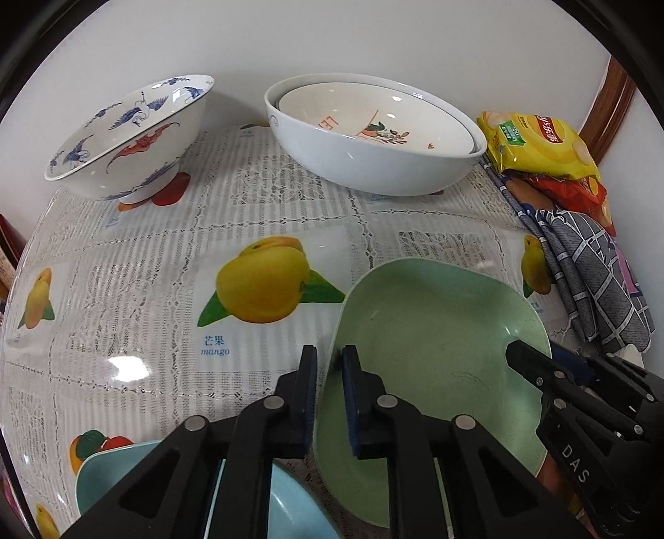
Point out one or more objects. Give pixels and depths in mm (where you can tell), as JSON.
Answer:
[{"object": "large white bowl", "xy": [374, 166], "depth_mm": 146}, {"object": "light blue plate", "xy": [291, 498], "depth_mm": 75}, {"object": "tabletop", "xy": [166, 249], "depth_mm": 160}, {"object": "folded grey checked cloth", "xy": [594, 282]}, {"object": "yellow crisp bag", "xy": [540, 141]}]

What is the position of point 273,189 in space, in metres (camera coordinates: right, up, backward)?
(-0.045, 0.081, -0.196)

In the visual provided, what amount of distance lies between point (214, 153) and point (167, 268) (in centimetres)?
14.9

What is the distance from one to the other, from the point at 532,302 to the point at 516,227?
9.0cm

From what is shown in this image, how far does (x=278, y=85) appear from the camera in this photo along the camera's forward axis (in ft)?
0.584

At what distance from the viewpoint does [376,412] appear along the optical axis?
0.074 meters

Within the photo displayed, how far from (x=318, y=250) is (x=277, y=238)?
0.029 meters

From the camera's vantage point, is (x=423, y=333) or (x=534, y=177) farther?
(x=534, y=177)

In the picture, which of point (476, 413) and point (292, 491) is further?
point (476, 413)

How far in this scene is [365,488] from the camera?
0.095 m

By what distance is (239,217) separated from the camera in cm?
17.9

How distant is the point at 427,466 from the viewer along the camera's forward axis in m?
0.049

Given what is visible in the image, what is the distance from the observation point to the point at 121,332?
12.5 cm

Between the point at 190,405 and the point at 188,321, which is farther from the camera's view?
the point at 188,321

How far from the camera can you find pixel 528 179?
24.6cm

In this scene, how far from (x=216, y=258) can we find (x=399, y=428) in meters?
0.146

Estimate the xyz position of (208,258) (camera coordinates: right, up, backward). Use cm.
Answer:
(-8.0, 2.0, -15.7)

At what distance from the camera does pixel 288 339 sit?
139 millimetres
